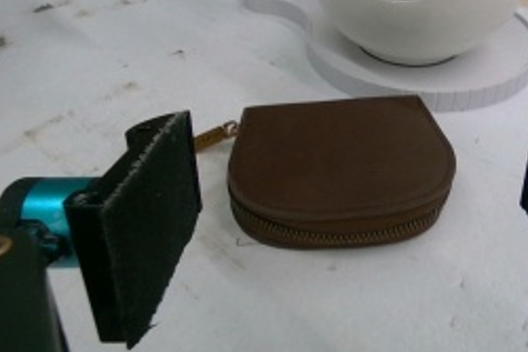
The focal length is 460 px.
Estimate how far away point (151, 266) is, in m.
0.086
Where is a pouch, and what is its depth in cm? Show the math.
Location: (343, 165)
Endpoints: (228, 182), (456, 165)
Size in the image = sqrt((456 - 228)^2 + (182 - 165)^2) = 229 px
Physical size ≈ 10.3 cm
Depth = focal length * physical size / size in the image = 460 * 10.3 / 229 = 20.7 cm
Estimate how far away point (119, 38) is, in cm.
36.6
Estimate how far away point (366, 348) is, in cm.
17.5
